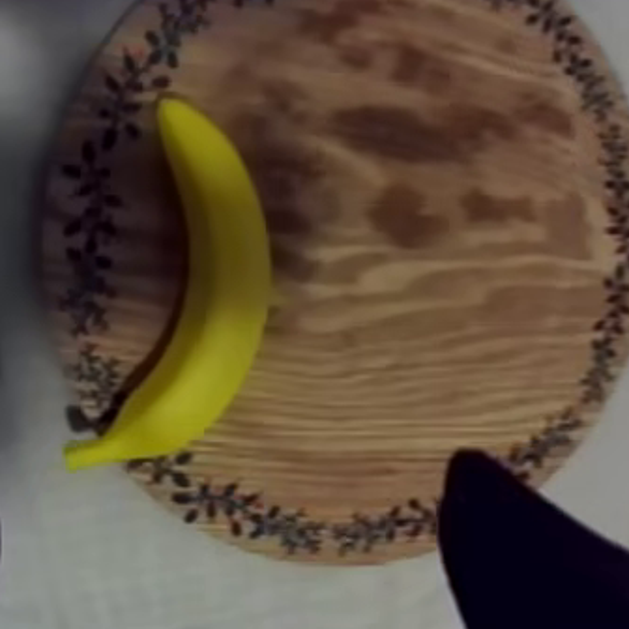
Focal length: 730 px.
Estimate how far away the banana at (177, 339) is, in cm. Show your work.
True size ≈ 12.1 cm
Opposite edges: (147, 455), (230, 144)
Apparent size = √((230 - 147)² + (455 - 144)²) = 322 px
Depth = focal length × true size / apparent size = 730 × 12.1 / 322 = 27.4 cm
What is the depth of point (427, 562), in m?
0.361
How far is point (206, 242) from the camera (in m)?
0.266
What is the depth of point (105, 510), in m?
0.311
